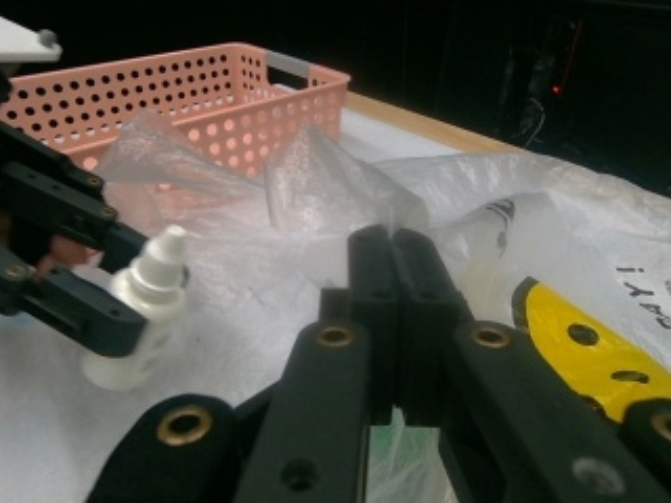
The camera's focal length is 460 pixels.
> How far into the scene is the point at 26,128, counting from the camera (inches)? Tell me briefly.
Measured from the camera, the point at 26,128 is 17.4 inches away.
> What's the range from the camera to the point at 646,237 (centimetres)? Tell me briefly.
Looking through the camera, the point at 646,237 is about 28.6 centimetres away.
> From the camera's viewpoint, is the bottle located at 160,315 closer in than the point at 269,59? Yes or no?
Yes
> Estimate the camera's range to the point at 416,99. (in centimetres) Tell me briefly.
In camera coordinates, the point at 416,99 has a depth of 152.7 centimetres.
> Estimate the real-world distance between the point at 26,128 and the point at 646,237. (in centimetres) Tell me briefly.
distance from the point at 26,128 to the point at 646,237 is roughly 53.1 centimetres
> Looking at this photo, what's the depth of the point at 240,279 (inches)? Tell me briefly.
From where the picture was taken, the point at 240,279 is about 11.1 inches away.
